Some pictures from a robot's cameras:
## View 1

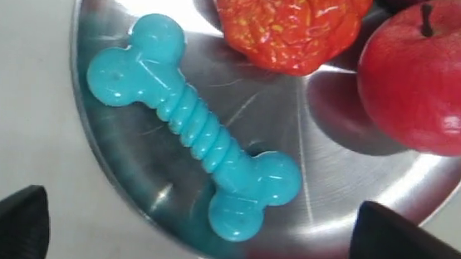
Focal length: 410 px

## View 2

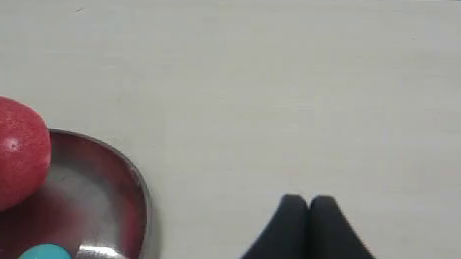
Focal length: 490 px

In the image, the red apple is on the left.
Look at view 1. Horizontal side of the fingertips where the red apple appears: right
